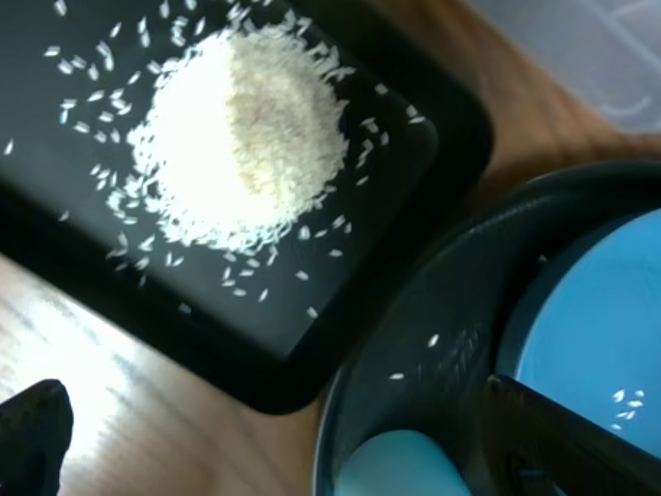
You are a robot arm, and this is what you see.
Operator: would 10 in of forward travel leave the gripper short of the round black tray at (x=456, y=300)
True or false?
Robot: False
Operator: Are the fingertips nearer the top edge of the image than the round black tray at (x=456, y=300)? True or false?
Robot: False
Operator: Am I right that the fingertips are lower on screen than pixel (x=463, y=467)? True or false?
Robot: False
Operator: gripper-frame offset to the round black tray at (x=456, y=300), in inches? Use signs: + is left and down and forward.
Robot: -4.2, 3.3, 6.3
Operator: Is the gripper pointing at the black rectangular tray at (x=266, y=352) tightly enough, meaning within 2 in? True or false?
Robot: False
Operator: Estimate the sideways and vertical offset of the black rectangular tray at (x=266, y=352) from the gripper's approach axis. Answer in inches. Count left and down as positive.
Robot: 0.2, 4.1
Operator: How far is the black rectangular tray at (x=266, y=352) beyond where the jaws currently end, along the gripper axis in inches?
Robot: 5.5
